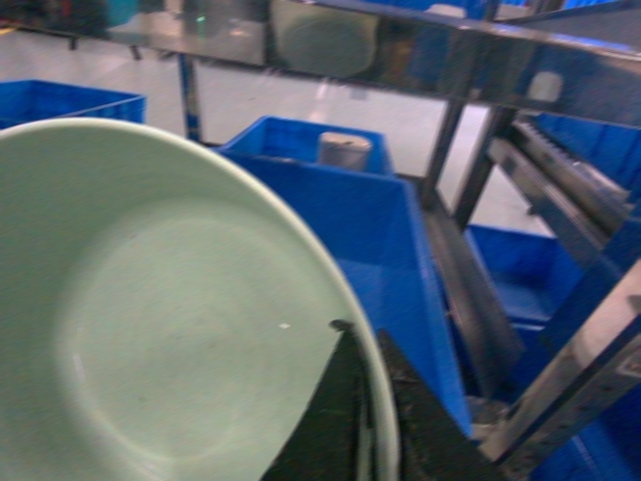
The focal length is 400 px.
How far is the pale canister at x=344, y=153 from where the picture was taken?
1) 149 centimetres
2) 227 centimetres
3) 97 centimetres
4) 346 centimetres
3

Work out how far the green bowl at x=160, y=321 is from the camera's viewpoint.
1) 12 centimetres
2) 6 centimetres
1

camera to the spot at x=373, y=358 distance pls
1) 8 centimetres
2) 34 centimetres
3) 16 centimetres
1

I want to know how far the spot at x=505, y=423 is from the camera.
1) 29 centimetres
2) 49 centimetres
2

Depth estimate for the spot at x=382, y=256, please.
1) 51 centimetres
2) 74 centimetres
2

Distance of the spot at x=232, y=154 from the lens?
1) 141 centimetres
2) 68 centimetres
2

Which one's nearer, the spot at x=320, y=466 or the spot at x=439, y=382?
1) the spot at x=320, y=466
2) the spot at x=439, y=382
1

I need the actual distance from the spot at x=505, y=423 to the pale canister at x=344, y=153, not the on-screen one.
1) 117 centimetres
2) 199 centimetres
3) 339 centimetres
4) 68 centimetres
4

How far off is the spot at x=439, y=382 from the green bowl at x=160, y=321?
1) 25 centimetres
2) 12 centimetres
1

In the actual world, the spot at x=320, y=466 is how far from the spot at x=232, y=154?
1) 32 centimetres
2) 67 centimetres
2

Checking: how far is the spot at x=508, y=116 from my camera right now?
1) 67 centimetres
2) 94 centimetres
2

